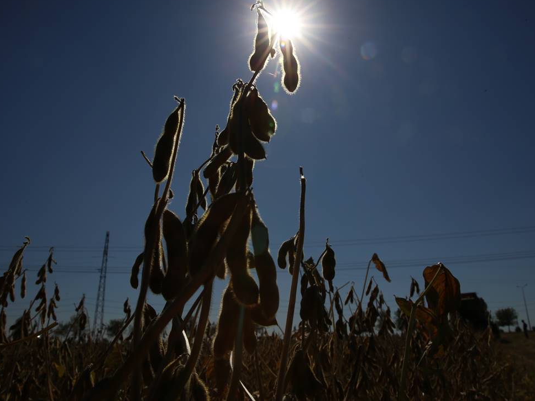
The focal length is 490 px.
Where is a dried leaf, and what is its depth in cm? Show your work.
Position in the image: (442, 290)
Edge pixels: (434, 265), (449, 312)
Size in the image = √((449 − 434)² + (312 − 265)²) = 49 px
Real size ≈ 5.0 cm
Distance = focal length × real size ÷ size in the image = 490 × 5.0 ÷ 49 = 50.0 cm
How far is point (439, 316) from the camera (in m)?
0.498
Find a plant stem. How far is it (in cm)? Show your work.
Position in the image: (152, 249)
Edge pixels: (131, 397), (182, 98)
Size in the image = √((182 − 131)² + (397 − 98)²) = 303 px
Real size ≈ 17.3 cm
Distance = focal length × real size ÷ size in the image = 490 × 17.3 ÷ 303 = 28.0 cm
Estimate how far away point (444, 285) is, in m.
0.497
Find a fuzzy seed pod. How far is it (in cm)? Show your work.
Position in the image: (240, 264)
Edge pixels: (245, 214), (245, 305)
Size in the image = 305 − 214 = 91 px
Real size ≈ 4.6 cm
Distance = focal length × real size ÷ size in the image = 490 × 4.6 ÷ 91 = 24.8 cm
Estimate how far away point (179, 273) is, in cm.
27.9
